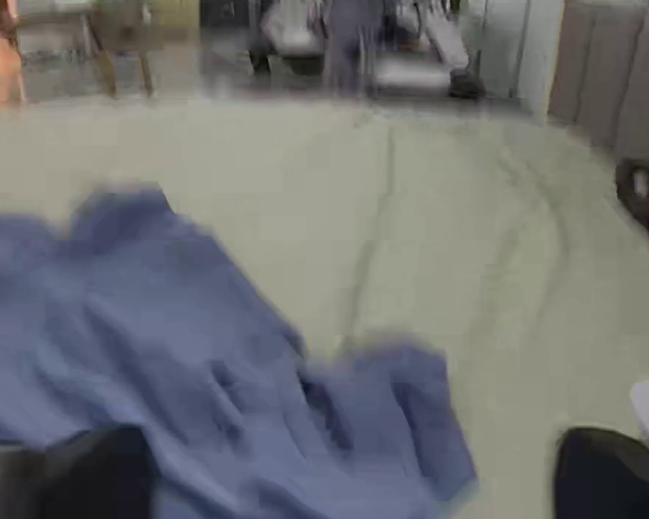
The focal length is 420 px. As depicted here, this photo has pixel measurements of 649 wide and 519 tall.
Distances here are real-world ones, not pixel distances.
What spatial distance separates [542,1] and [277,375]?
10.680 feet

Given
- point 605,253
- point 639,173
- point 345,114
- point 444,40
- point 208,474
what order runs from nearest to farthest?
point 208,474, point 605,253, point 639,173, point 345,114, point 444,40

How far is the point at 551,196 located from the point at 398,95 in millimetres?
1892

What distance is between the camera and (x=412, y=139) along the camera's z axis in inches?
29.94

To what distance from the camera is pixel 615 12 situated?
2.051 ft

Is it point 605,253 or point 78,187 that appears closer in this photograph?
point 605,253

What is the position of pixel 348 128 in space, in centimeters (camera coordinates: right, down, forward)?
(4.5, -25.8, 80.1)

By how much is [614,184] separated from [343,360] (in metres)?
0.616

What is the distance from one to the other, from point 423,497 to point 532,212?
0.431 meters

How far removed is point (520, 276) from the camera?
1.322 ft

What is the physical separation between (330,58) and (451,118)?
2262mm

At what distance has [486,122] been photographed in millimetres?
908

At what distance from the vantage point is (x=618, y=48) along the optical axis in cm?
63.6

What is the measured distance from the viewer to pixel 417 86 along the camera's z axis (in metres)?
2.203

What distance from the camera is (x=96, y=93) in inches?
137.09

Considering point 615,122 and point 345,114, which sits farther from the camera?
point 345,114

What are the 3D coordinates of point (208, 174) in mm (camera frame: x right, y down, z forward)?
(-169, -121, 587)

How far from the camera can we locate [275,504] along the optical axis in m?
0.171

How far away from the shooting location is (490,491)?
22.3cm

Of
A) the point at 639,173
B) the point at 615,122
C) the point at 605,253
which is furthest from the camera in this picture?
the point at 615,122

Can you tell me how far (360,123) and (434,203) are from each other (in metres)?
0.374

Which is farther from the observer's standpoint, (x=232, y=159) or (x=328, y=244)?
(x=232, y=159)

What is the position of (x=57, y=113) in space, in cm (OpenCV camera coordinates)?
(-70.7, -37.0, 92.3)
